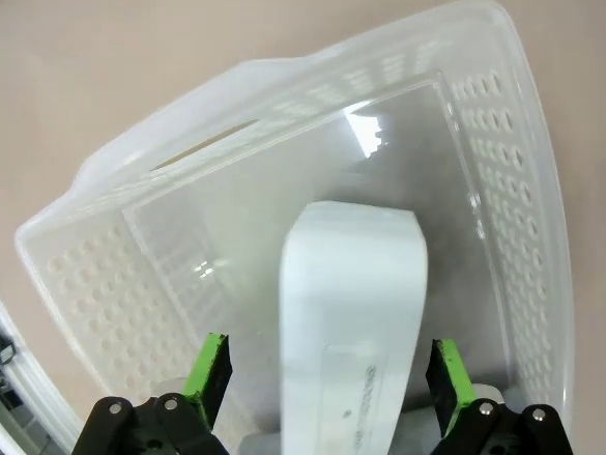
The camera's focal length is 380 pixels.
Seen from the camera, the spot at (x=238, y=139) lies at a depth of 16.8 cm.
The z-distance from the camera to the spot at (x=566, y=193) is 14.8 cm.
A straight line from the spot at (x=566, y=193) to the spot at (x=89, y=26) would be 28.3 cm long.
Straight-line distance, the spot at (x=572, y=237) to the spot at (x=238, y=139): 16.8 cm.
The estimated distance from the spot at (x=586, y=331) to the spot at (x=438, y=243) is 10.6 cm.
Looking through the camera, the spot at (x=89, y=26) is about 18.7 cm away.
The estimated depth of the spot at (x=438, y=243) from the camera is 17.3 cm.
